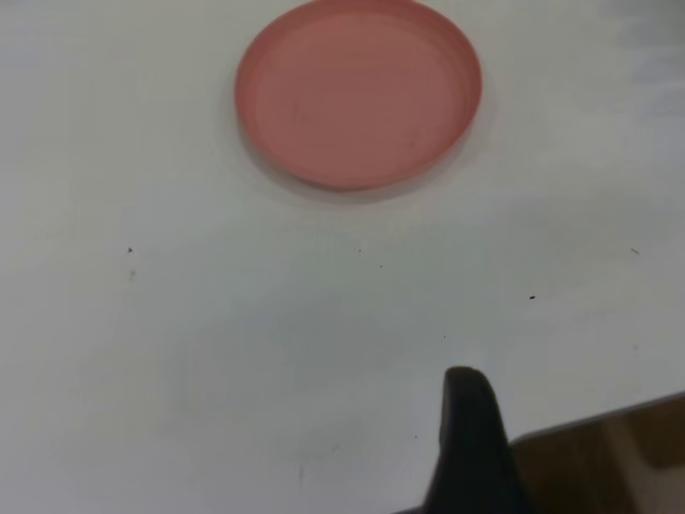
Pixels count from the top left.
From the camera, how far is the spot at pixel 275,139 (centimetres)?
roughly 53 cm
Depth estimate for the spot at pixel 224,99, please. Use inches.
roughly 22 in
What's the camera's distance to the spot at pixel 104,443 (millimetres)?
roughly 430 mm
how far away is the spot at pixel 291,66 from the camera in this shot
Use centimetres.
roughly 56 cm
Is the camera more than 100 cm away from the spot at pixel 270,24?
nope
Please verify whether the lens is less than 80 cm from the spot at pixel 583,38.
yep
